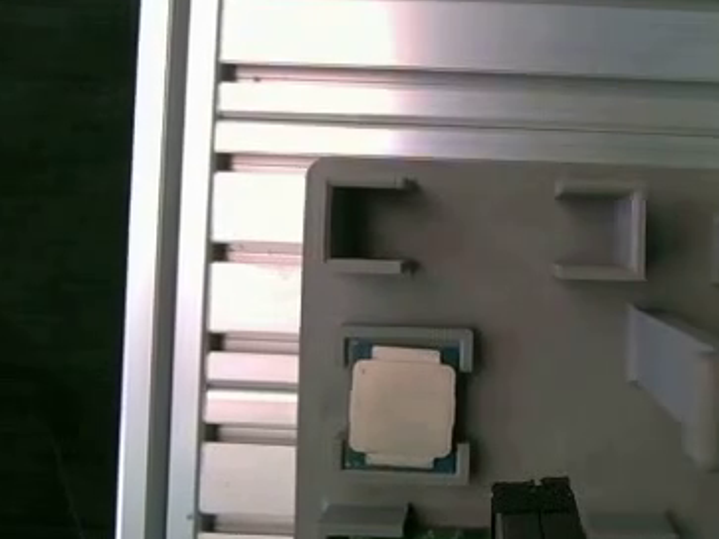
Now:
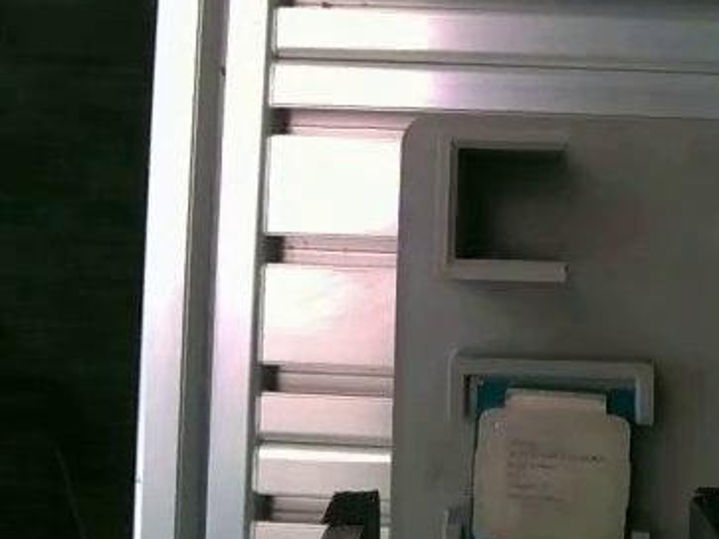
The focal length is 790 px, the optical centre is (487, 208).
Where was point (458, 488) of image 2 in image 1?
[340, 416]
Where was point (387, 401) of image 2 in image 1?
[295, 357]
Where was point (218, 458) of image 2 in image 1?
[179, 402]
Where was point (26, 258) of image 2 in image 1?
[21, 259]
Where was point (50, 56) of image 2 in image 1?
[43, 73]
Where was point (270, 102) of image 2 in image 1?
[215, 148]
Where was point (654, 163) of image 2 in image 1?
[480, 192]
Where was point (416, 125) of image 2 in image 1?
[314, 166]
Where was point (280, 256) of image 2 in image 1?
[223, 257]
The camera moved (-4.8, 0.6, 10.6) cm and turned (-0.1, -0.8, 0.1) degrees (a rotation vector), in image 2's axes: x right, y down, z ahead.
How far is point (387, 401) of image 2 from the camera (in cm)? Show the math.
Match in image 1: (295, 357)
Lens distortion: small
With the camera's turn undone = (295, 357) rotated by (0.1, 0.8, -0.1) degrees = (307, 355)
Parallax in x = 307 - 387 = -80 px
Pixels from centre = 307 - 487 = -180 px
Depth = (focal length × move right - pixels from centre × move ahead) / parallax = (790 × (-4.8) - (-180) × 10.6) / (-80) = (-3792 - (-1908)) / (-80) = -1884 / (-80) = 23.6 cm
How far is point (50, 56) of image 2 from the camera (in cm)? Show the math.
Match in image 1: (43, 73)
Lens distortion: small
With the camera's turn undone = (43, 73) rotated by (0.1, 0.8, -0.1) degrees = (57, 73)
Parallax in y = 73 - 56 = 17 px
Pixels from centre = 73 - 208 = -135 px
Depth = (focal length × move down - pixels from centre × move ahead) / parallax = (790 × 0.6 - (-135) × 10.6) / 17 = (474 - (-1431)) / 17 = 1905 / 17 = 112.1 cm
